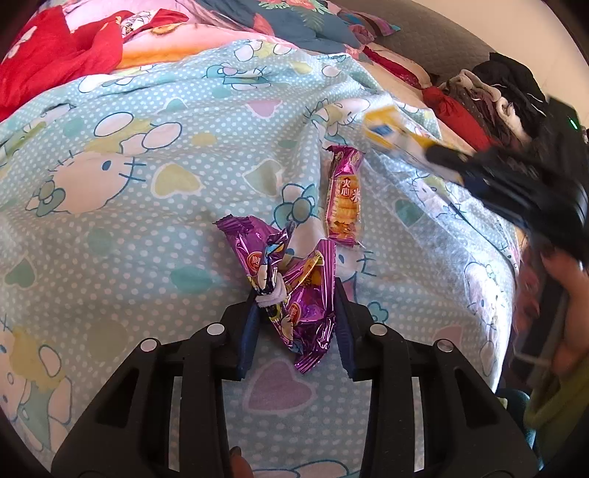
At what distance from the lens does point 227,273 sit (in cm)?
10.7

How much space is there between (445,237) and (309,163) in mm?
145

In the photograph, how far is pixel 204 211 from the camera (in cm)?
12.2

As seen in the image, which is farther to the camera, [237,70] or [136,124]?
[237,70]

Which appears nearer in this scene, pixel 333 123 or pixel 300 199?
pixel 300 199

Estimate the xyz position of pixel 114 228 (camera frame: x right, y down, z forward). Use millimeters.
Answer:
(-97, -3, 94)

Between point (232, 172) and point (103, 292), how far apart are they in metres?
0.109

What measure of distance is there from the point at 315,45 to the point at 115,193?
783mm

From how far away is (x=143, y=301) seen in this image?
8.7cm

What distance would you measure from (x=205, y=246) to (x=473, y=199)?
0.357 m

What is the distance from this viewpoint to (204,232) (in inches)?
4.47

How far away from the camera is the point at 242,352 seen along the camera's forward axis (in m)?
0.068

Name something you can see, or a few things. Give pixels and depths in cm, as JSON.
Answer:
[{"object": "crumpled purple wrapper", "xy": [295, 294], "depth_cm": 9.6}, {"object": "purple-orange snack pack", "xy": [343, 199], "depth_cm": 15.4}]

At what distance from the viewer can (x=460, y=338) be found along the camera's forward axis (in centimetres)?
12.4

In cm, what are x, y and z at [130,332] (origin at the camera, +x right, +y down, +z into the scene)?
(-7.6, 4.6, 7.7)

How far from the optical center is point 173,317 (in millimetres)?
89

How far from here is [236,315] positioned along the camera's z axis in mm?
85
